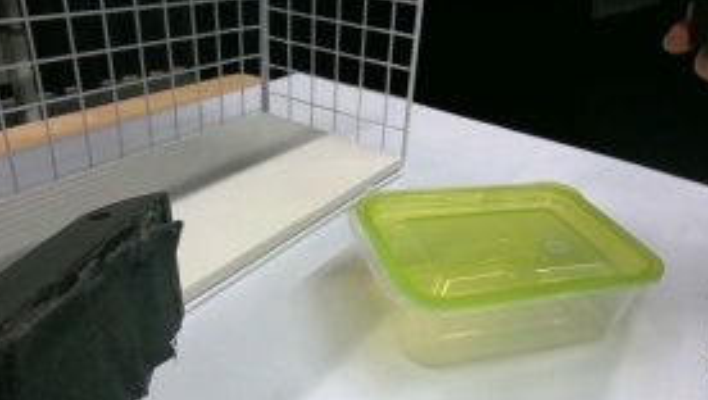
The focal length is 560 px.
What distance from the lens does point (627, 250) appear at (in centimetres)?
29.7

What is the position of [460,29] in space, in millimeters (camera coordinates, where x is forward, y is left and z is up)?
(893, -175, 278)

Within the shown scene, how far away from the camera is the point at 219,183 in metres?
0.402

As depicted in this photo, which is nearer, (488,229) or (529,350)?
(529,350)

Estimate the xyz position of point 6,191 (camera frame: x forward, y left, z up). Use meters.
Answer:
(0.372, 0.222, 0.006)

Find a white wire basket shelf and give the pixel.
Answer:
[114,83]

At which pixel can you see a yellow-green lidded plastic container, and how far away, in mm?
[506, 265], 284 mm

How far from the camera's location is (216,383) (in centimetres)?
25.9

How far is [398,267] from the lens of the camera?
0.266 meters

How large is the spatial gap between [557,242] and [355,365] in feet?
0.449

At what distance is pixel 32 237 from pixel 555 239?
11.77 inches

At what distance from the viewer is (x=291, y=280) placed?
0.331m

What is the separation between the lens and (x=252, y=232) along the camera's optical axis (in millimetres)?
348

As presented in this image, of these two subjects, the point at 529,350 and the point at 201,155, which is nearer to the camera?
the point at 529,350

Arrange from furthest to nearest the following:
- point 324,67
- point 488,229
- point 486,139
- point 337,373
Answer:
point 324,67, point 486,139, point 488,229, point 337,373

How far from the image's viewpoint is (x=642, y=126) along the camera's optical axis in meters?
0.820

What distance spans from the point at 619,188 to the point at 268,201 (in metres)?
0.312

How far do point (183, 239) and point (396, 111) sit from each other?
0.314 meters

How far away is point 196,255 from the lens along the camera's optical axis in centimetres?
32.2
